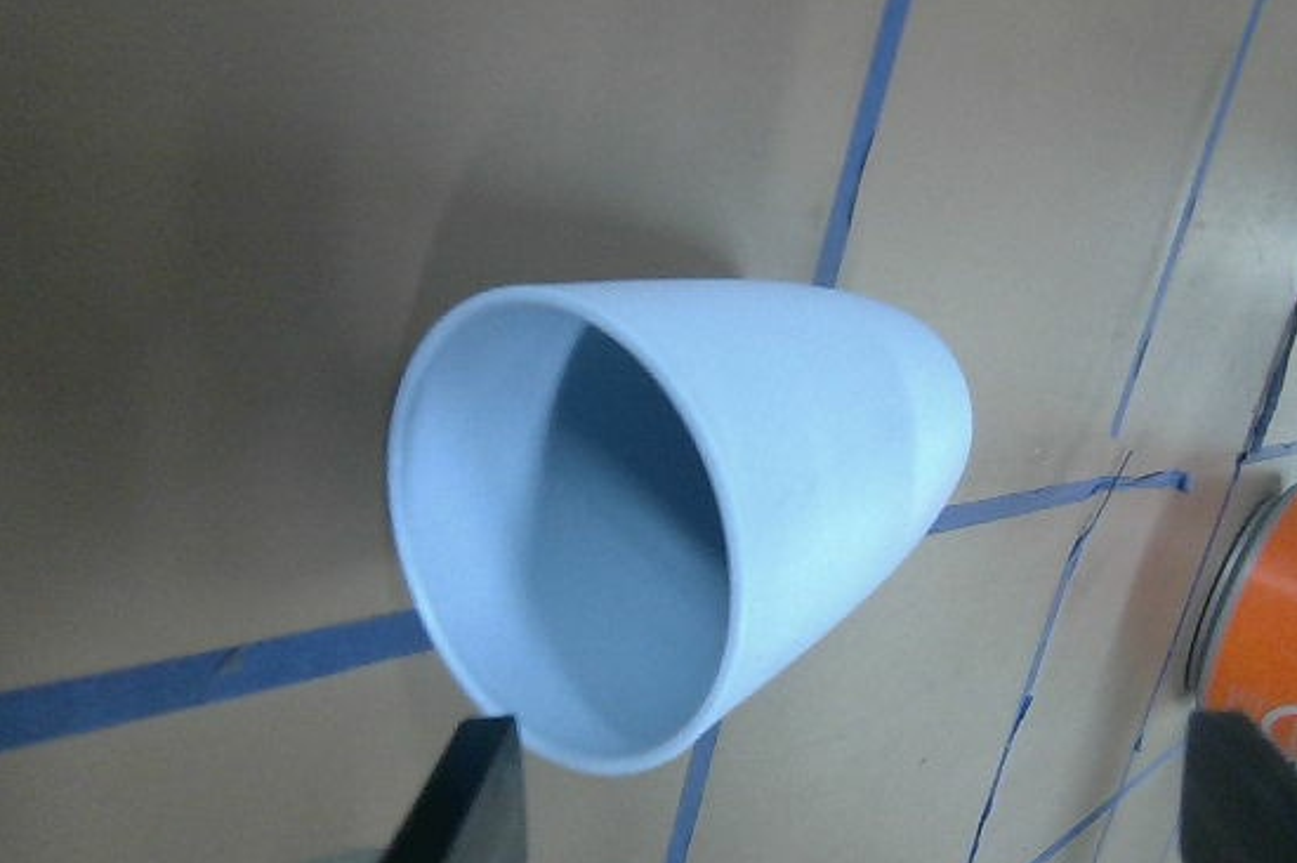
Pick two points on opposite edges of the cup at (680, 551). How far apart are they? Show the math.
Actual size ≈ 7.3 cm
Opposite edges: (680, 281), (680, 750)
Size in the image = 750 − 281 = 469 px
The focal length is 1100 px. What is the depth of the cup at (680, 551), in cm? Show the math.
Distance = focal length × actual size ÷ size in the image = 1100 × 7.3 ÷ 469 = 17.1 cm
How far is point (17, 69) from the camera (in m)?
0.133
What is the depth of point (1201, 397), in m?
0.559
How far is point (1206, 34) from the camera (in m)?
0.405
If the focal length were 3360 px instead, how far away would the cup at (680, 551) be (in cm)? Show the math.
Distance = focal length × actual size ÷ size in the image = 3360 × 7.3 ÷ 469 = 52.3 cm
